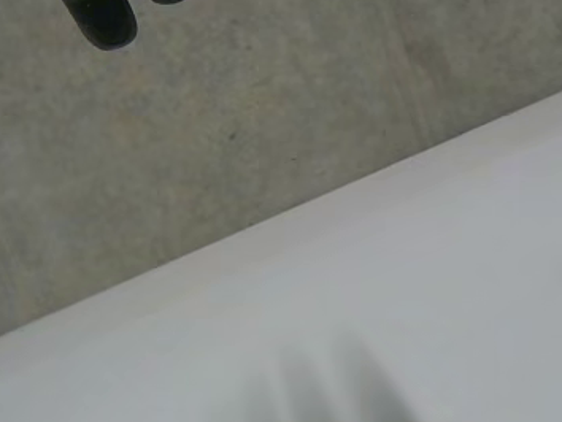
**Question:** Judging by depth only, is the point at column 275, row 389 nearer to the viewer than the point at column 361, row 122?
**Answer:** yes

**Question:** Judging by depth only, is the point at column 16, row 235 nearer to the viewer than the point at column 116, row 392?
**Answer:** no

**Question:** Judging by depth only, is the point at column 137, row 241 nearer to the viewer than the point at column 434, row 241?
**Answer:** no

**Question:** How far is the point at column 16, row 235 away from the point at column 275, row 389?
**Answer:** ~46.0 cm

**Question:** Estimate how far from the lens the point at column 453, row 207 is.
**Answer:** ~49.2 cm

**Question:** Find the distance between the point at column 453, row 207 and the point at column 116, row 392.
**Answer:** ~28.1 cm

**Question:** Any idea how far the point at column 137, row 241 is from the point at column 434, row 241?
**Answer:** ~37.9 cm

